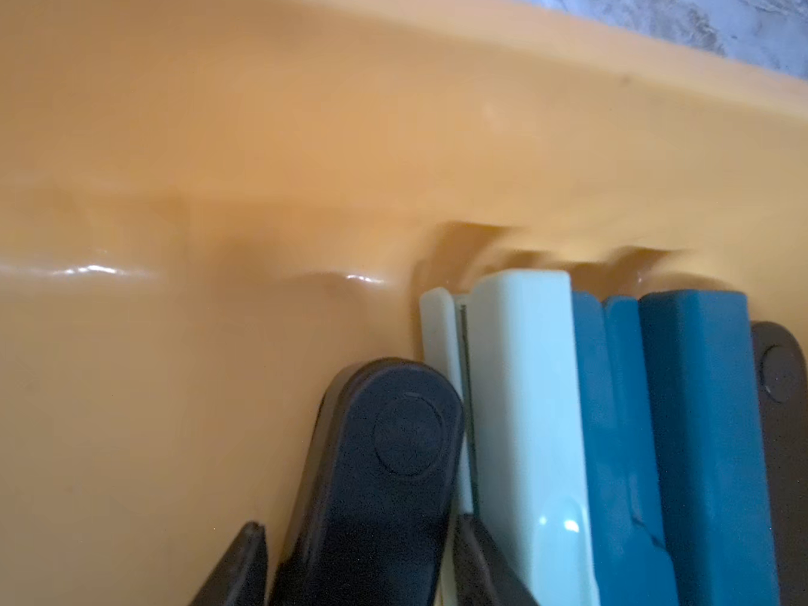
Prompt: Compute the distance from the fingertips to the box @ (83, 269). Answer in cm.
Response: About 8.6 cm.

